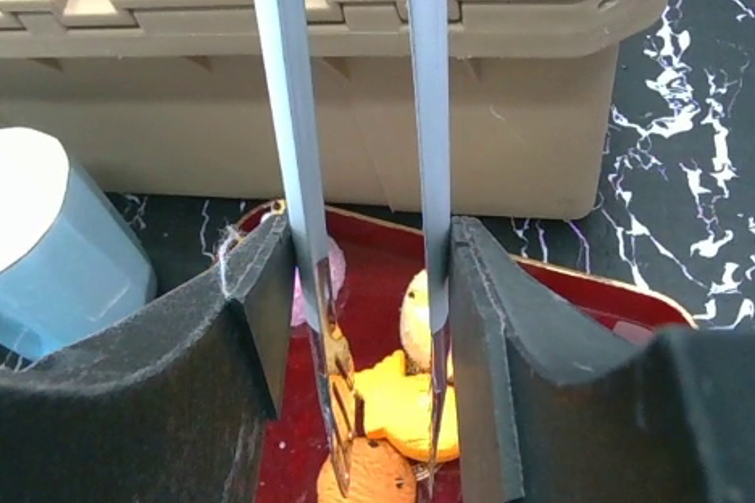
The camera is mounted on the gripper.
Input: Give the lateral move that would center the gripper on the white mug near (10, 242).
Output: Left by 5.9 in
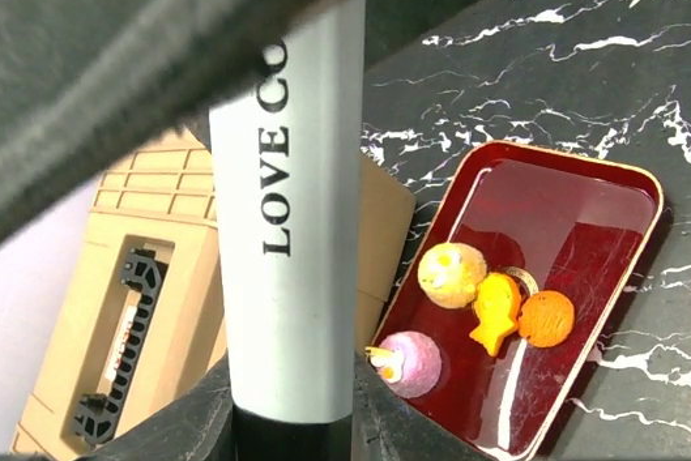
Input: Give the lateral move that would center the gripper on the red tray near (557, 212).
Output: Right by 7.8 in
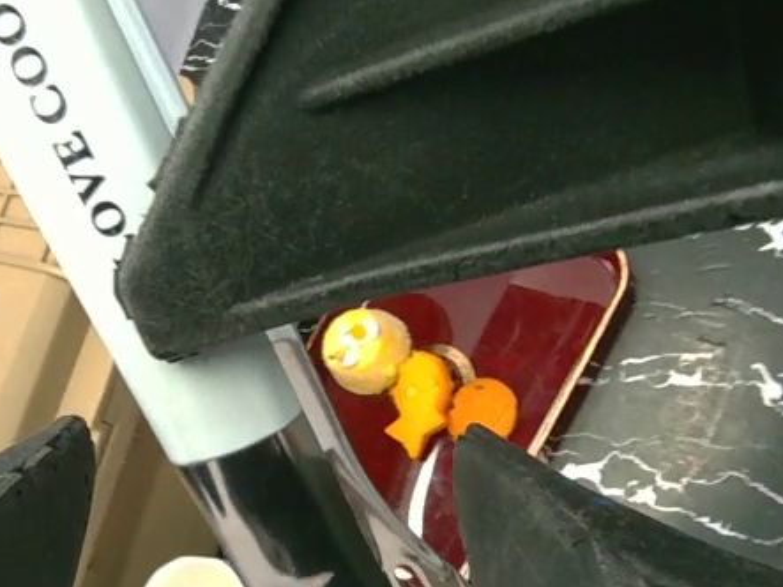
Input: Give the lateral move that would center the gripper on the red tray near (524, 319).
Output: Right by 5.8 in
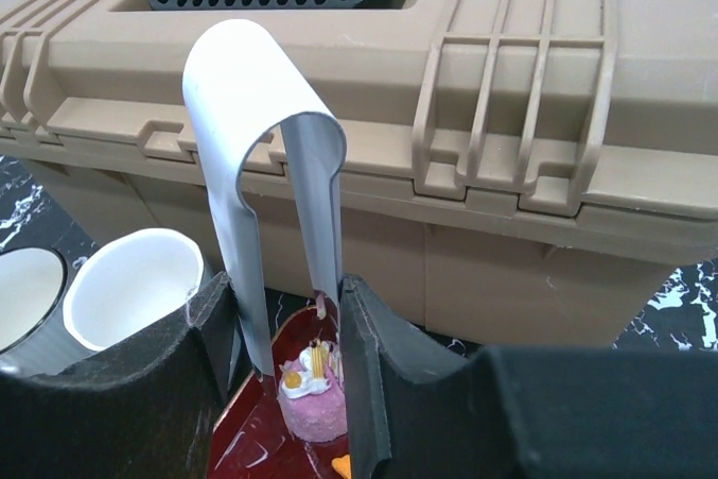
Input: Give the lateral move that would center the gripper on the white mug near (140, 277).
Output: Left by 3.6 in
